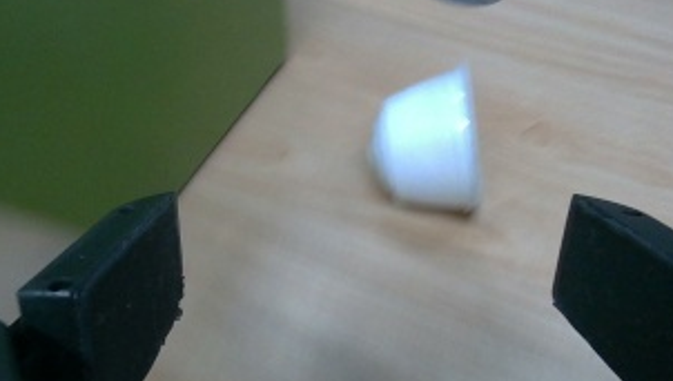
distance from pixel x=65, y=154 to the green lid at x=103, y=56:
2.7 cm
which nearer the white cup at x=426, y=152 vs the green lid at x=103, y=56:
The green lid
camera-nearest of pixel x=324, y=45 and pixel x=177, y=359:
Pixel x=177, y=359
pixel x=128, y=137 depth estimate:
14.3 cm
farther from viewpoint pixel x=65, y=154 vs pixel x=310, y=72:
Pixel x=310, y=72
